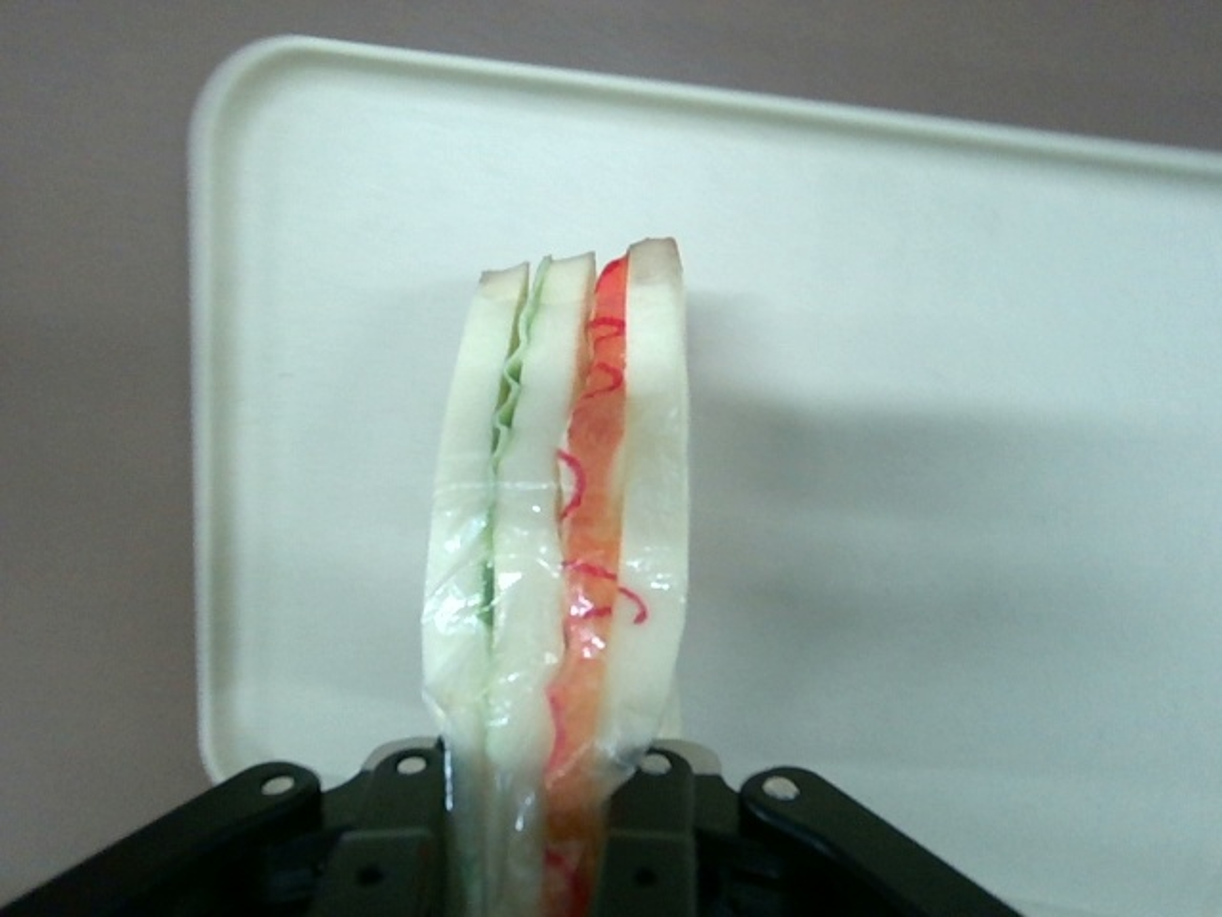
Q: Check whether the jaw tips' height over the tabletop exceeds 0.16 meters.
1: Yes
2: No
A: 2
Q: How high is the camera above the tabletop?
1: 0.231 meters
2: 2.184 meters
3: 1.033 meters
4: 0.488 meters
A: 1
